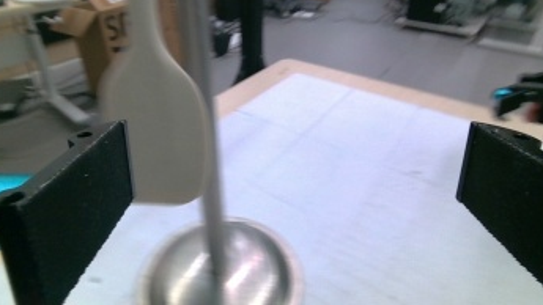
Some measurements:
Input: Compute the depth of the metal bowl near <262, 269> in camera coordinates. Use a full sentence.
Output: The scene depth at the metal bowl near <262, 269> is 31.8 cm.
